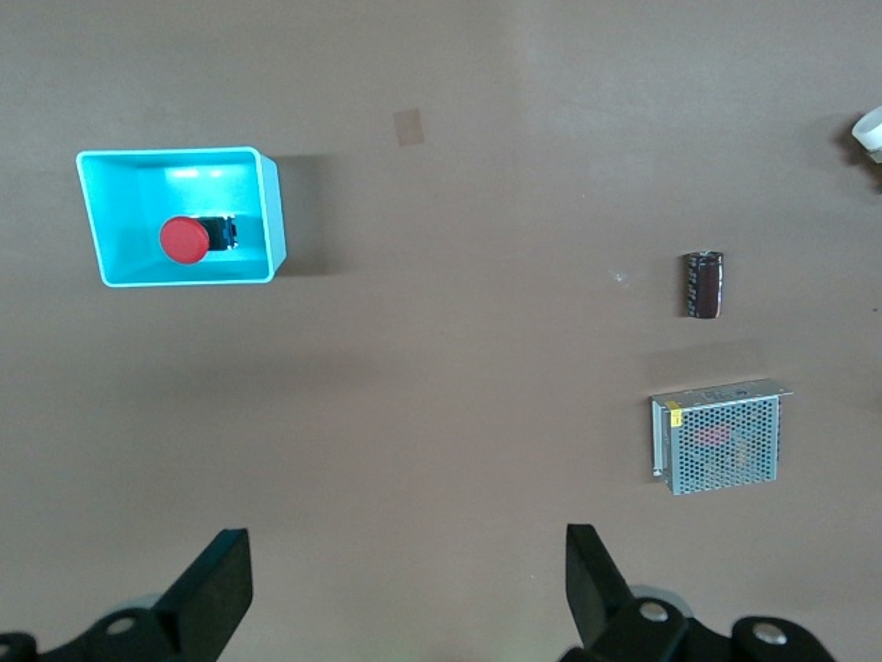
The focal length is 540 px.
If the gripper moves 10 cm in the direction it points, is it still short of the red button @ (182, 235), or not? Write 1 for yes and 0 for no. 1
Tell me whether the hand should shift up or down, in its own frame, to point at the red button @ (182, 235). up
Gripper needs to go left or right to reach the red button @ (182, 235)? left
